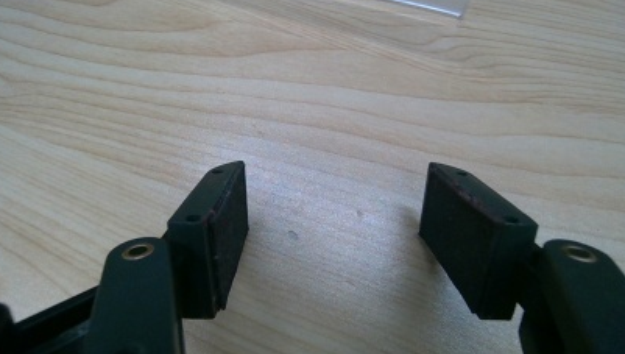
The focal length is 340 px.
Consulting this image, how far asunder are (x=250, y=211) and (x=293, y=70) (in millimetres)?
63

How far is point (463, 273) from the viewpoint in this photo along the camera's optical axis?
7.6 centimetres

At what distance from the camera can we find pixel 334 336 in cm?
9.2

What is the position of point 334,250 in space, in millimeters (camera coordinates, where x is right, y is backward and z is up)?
(7, -103, -22)

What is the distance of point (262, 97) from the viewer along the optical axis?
0.434 ft

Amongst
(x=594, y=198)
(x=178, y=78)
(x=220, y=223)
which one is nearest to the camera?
(x=220, y=223)

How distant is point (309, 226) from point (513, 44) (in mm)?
124

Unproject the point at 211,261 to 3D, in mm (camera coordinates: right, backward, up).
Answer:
(-20, -66, -16)

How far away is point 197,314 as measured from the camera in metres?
0.07

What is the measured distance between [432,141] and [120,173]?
0.11 m

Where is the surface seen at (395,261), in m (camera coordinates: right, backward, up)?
(0.025, -0.102, -0.025)

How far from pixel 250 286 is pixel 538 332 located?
69 millimetres

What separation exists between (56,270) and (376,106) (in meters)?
0.12

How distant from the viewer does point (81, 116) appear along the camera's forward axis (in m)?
0.13

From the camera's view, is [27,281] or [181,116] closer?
[27,281]

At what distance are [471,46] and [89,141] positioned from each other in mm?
159

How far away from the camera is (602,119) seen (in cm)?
13.0

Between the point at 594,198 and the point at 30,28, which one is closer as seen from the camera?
the point at 594,198

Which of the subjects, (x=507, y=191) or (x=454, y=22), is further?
(x=454, y=22)

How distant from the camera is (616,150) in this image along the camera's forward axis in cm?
12.3

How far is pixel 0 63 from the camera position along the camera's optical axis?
0.14 metres

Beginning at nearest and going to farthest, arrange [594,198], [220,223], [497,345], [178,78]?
1. [220,223]
2. [497,345]
3. [594,198]
4. [178,78]

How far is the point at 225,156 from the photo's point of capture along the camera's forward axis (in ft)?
0.39
